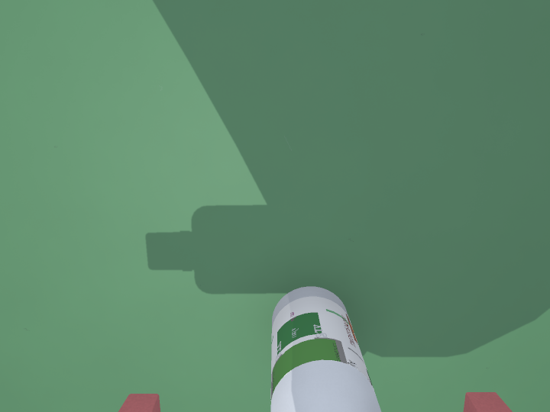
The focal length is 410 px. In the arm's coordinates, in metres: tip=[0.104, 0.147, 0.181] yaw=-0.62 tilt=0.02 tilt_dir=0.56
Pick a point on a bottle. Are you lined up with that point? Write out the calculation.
Bottle: pixel (317, 356)
Going straight down, the gripper lands at: (292, 252)
Offset right in the image ≈ 0.008 m
Offset up in the image ≈ -0.024 m
Image right, in the arm's axes = (cos(yaw), sin(yaw)) = (cos(-0.62), sin(-0.62)) = (0.814, -0.581)
Image up, in the arm's axes = (-sin(yaw), cos(yaw)) = (0.581, 0.814)
Move = offset right × image right + offset up × image up = 0.008 × (0.814, -0.581) + (-0.024) × (0.581, 0.814) = (-0.007, -0.024) m
New position = tip + move = (0.104, 0.147) + (-0.007, -0.024) = (0.097, 0.123) m
Distance to move = √((-0.007)² + (-0.024)²) = 0.025 m
Lined up (within 0.02 m)? 0.025 ≥ 0.02, so no
